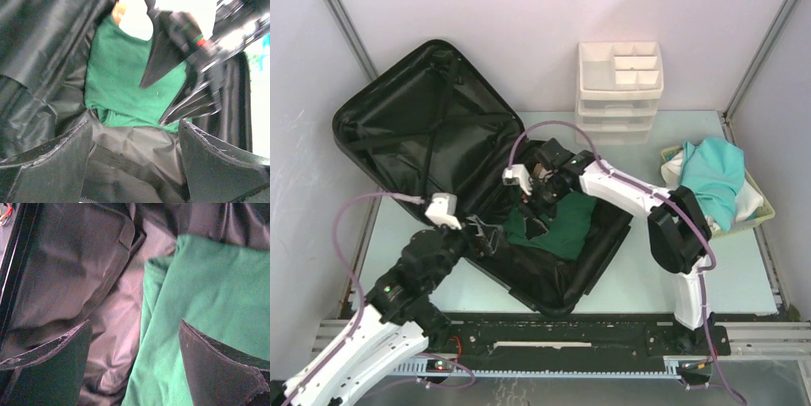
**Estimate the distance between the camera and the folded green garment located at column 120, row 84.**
From where the picture was taken, the folded green garment located at column 120, row 84 is about 35.8cm away.

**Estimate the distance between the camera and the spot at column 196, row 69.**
From where the picture was taken, the spot at column 196, row 69 is about 16.7cm away.

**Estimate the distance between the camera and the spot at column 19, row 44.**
From where the picture was taken, the spot at column 19, row 44 is about 21.8cm away.

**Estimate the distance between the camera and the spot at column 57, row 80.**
From where the picture was taken, the spot at column 57, row 80 is about 26.2cm away.

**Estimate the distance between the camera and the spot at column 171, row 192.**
From where the picture was taken, the spot at column 171, row 192 is about 29.3cm away.

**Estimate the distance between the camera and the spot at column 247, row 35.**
From where the picture was taken, the spot at column 247, row 35 is about 19.5cm away.

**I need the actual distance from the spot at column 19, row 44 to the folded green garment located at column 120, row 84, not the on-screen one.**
As the crow flies, the spot at column 19, row 44 to the folded green garment located at column 120, row 84 is 18.1cm.

